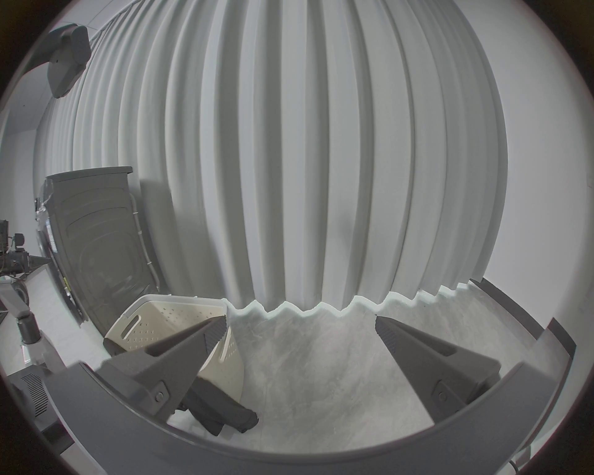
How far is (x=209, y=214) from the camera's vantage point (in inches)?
28.82

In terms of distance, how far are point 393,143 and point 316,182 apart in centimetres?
39.5

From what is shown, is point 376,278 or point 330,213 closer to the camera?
point 330,213

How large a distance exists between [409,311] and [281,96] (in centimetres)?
129.9

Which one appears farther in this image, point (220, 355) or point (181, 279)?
point (181, 279)

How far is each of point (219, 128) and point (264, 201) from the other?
0.367 metres

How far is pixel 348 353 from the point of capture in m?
0.596

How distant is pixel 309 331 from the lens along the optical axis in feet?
2.406

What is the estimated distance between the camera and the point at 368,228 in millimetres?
768

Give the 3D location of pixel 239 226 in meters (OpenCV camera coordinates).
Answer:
(-0.272, -0.052, 0.739)

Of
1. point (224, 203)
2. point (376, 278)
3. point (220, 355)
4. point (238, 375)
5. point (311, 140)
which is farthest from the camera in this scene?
point (376, 278)

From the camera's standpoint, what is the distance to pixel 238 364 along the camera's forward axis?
1.516 feet

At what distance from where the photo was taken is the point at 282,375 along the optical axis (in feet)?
1.696

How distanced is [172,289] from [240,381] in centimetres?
68.2

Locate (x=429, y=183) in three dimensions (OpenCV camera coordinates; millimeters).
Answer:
(651, -268, 634)

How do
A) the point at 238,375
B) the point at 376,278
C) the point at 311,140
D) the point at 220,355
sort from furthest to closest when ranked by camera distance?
the point at 376,278
the point at 311,140
the point at 238,375
the point at 220,355

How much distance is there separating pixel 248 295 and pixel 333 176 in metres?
0.763

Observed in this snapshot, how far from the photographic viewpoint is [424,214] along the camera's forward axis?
0.691 meters

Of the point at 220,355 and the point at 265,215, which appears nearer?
the point at 220,355

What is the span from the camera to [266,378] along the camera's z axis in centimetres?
50.0

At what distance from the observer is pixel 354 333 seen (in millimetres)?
701

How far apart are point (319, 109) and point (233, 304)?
107.7 centimetres

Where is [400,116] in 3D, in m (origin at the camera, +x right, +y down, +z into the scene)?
(0.449, -0.526, 0.522)
